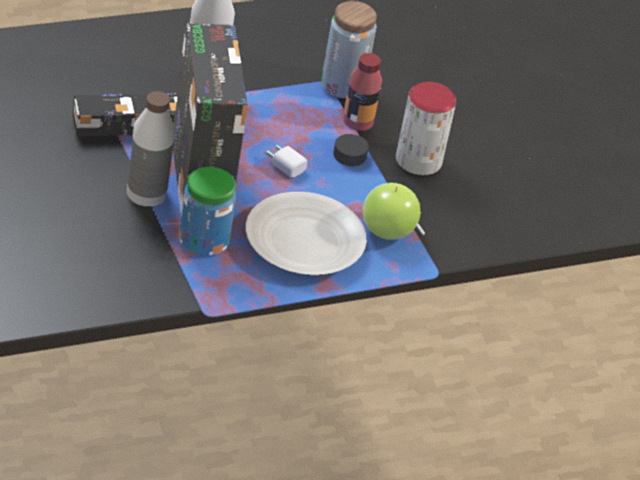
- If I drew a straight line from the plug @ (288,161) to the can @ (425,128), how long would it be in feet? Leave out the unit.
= 0.6
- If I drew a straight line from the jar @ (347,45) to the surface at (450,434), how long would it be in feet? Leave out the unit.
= 3.4
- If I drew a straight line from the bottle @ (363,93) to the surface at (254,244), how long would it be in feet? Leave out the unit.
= 1.1
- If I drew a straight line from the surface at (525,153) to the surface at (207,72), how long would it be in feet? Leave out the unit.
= 1.8
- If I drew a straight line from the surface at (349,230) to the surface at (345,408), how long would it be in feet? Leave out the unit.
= 3.3
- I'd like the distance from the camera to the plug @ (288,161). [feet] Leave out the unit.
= 10.6
